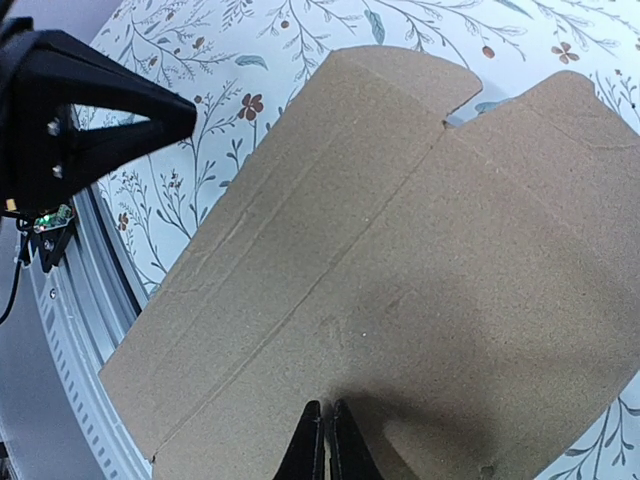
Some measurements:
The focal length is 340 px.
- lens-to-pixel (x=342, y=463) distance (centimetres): 6
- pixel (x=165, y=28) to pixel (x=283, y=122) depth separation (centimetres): 14
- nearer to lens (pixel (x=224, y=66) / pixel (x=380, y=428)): pixel (x=380, y=428)
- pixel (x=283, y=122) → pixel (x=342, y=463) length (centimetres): 10
